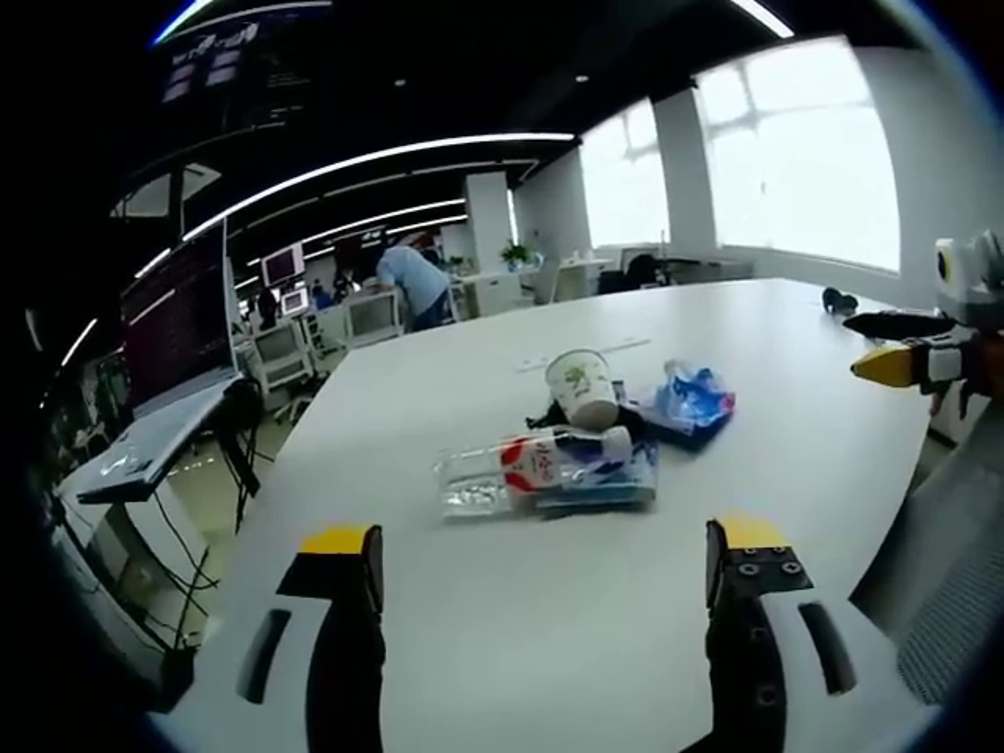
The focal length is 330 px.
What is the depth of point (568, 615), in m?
0.181
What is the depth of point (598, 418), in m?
0.338
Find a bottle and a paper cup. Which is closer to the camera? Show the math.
Bottle: at (559, 461), depth ≈ 27.1 cm
Paper cup: at (581, 385), depth ≈ 34.4 cm
Depths: 27.1 < 34.4
Closer to the camera: bottle
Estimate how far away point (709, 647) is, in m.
0.060
